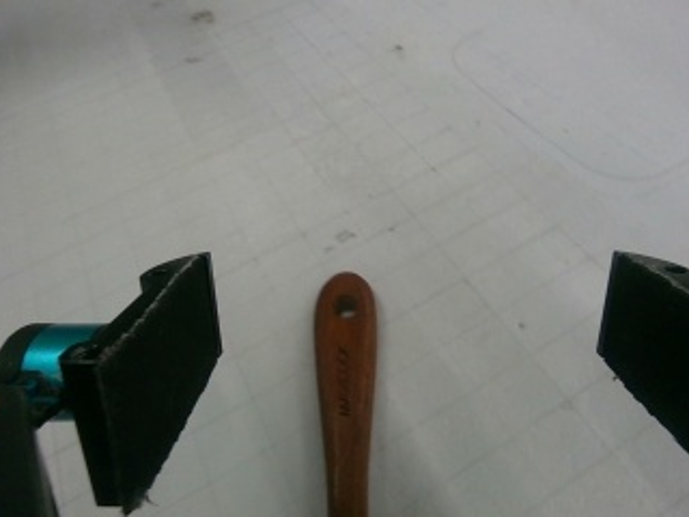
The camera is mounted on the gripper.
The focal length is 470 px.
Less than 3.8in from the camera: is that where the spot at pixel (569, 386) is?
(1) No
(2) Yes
1
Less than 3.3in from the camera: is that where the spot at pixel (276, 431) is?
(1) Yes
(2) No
2
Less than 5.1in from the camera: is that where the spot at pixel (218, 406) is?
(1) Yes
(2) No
2
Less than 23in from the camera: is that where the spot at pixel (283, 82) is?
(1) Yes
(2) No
1
